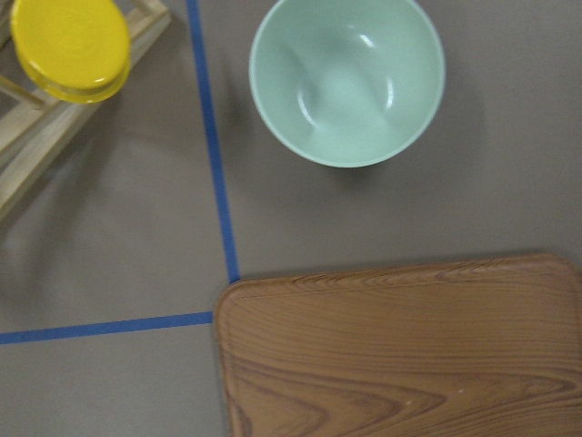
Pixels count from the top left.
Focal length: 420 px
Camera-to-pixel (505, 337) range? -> 33.8 centimetres
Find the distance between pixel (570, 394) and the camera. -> 33.5 centimetres
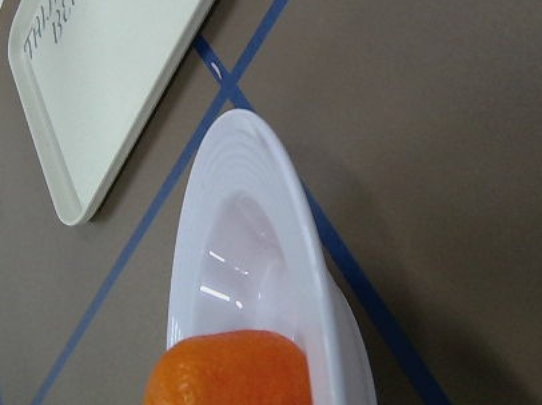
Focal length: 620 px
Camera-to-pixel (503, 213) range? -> 22.8 centimetres
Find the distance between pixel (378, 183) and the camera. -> 27.2 centimetres
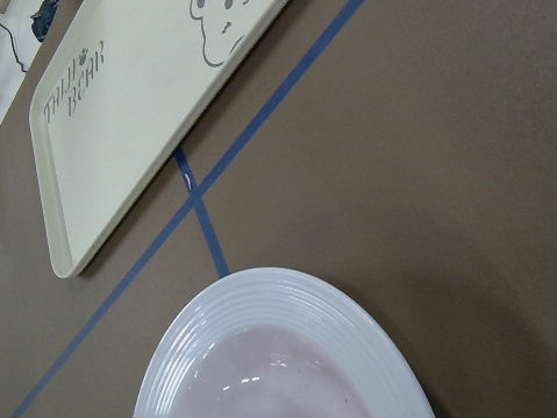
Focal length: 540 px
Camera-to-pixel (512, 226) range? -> 22.5 centimetres
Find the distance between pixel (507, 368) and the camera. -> 21.5 centimetres
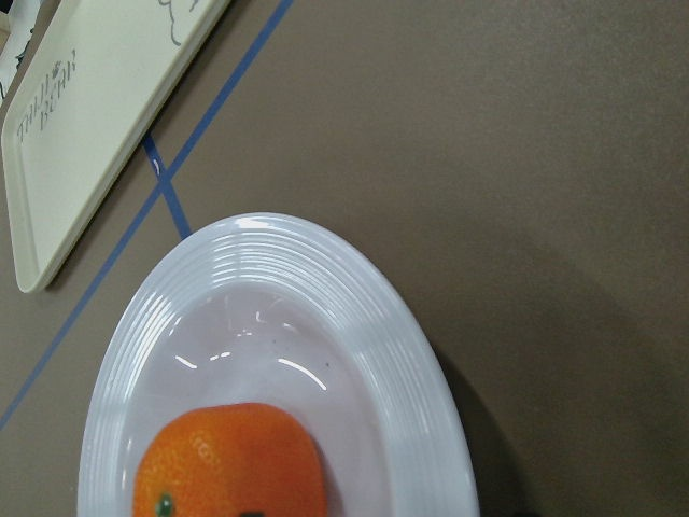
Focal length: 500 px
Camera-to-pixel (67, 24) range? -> 50.8 centimetres
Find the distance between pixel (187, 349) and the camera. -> 23.9 centimetres
